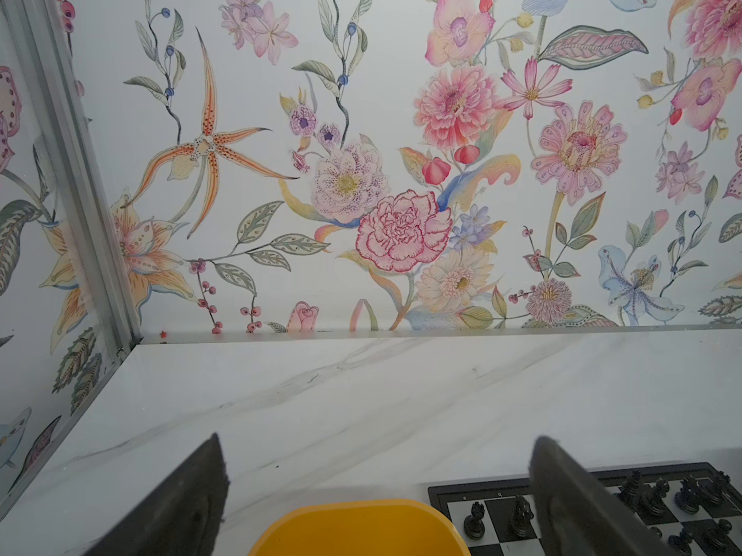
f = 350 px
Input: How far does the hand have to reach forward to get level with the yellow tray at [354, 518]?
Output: 4 inches forward.
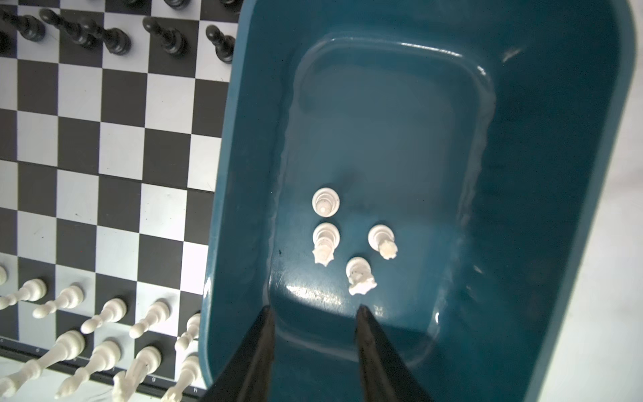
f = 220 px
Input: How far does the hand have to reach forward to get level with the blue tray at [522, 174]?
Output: 2 inches forward.
